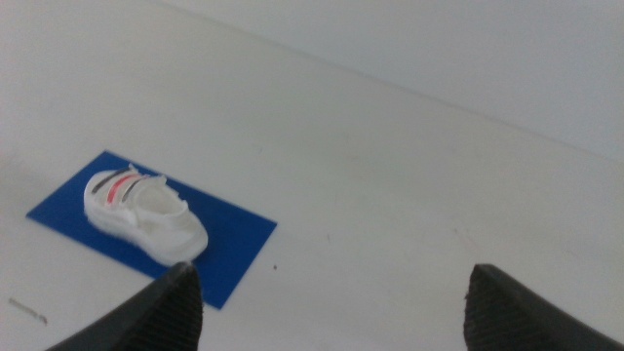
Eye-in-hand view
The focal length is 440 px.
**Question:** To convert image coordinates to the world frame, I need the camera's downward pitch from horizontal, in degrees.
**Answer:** 43

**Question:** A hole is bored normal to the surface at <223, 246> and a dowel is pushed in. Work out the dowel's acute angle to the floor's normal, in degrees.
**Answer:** 1

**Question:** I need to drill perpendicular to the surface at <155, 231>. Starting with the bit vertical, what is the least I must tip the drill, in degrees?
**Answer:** 44

